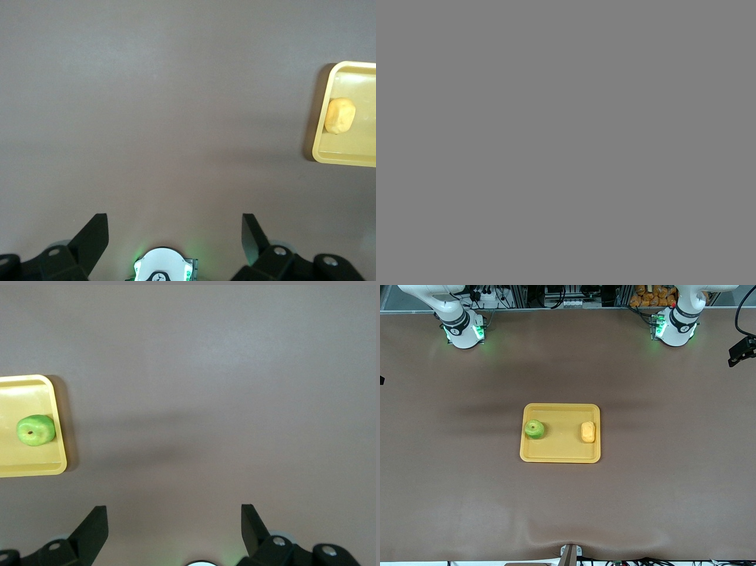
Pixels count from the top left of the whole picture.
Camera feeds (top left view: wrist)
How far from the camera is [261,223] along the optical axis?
679mm

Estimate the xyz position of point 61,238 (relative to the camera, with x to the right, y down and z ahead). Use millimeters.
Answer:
(-408, 307, 717)

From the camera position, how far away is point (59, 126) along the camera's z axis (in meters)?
0.629

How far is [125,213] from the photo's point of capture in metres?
0.687

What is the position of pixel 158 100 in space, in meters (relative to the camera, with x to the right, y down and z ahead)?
(-0.083, -0.113, 0.602)

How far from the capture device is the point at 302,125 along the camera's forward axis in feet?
1.992

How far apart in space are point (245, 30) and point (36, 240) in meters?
0.876

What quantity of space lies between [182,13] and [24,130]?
53.5cm

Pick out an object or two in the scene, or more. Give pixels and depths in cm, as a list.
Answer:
- potato [340,114]: 55.3 cm

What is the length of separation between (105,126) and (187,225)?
375 millimetres

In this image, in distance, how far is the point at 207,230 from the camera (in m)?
0.692

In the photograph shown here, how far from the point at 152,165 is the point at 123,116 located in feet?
0.508

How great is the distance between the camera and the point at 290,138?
616 mm

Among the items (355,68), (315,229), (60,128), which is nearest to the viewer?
(355,68)

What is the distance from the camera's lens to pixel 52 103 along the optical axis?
0.614 m

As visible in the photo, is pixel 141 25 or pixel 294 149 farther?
pixel 294 149

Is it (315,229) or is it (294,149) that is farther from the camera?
(315,229)

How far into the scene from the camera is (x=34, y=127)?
632 millimetres
